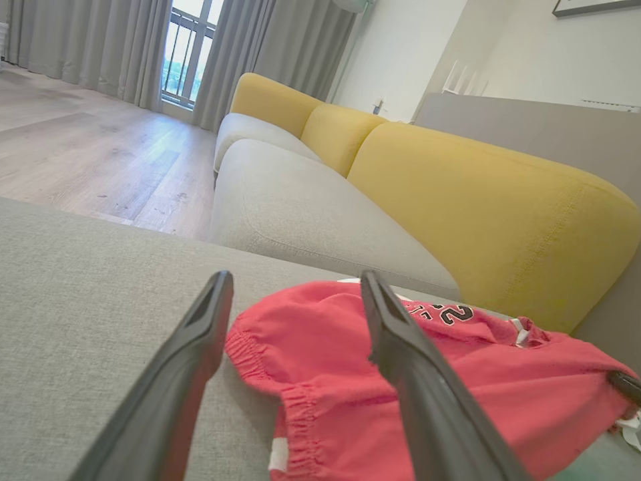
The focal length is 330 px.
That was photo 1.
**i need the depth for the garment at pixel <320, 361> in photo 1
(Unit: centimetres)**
The camera sees the garment at pixel <320, 361> in photo 1 at a depth of 22 cm.

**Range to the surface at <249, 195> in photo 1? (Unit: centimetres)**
The surface at <249, 195> in photo 1 lies at roughly 76 cm from the camera.

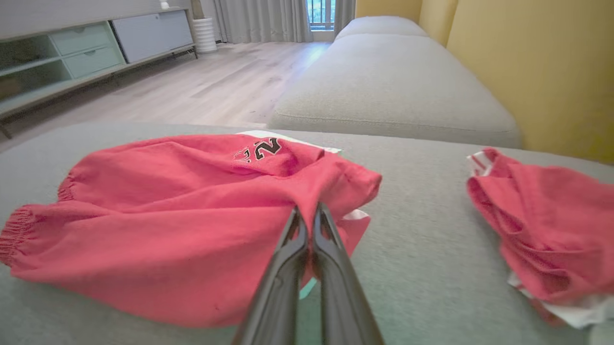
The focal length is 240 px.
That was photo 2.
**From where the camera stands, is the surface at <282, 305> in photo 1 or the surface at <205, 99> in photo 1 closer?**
Between the surface at <282, 305> in photo 1 and the surface at <205, 99> in photo 1, the one closer to the camera is the surface at <282, 305> in photo 1.

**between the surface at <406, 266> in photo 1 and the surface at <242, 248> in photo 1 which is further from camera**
Looking at the surface at <406, 266> in photo 1 and the surface at <242, 248> in photo 1, the one further back is the surface at <406, 266> in photo 1.

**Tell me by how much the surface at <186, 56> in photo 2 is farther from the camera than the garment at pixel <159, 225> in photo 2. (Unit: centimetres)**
The surface at <186, 56> in photo 2 is more remote from the camera than the garment at pixel <159, 225> in photo 2 by 264 cm.

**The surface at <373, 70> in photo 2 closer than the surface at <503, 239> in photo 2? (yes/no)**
no

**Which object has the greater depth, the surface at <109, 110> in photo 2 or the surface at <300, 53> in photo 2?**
Comparing the surface at <109, 110> in photo 2 with the surface at <300, 53> in photo 2, the object at greater depth is the surface at <300, 53> in photo 2.

